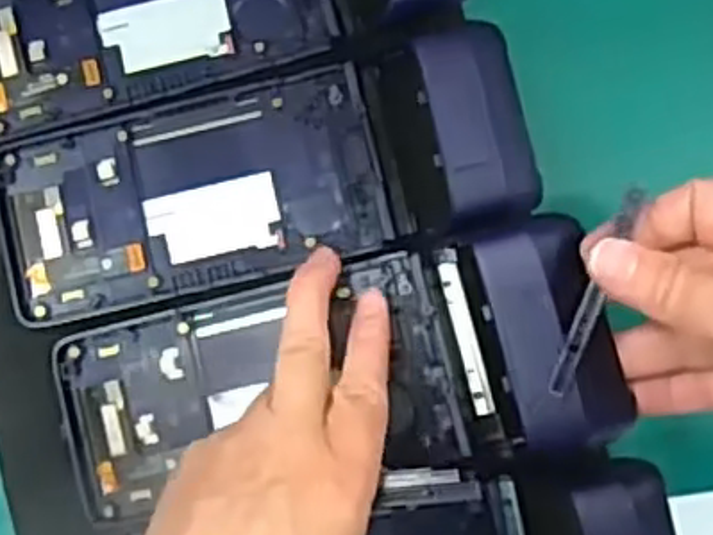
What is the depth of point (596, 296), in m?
0.333
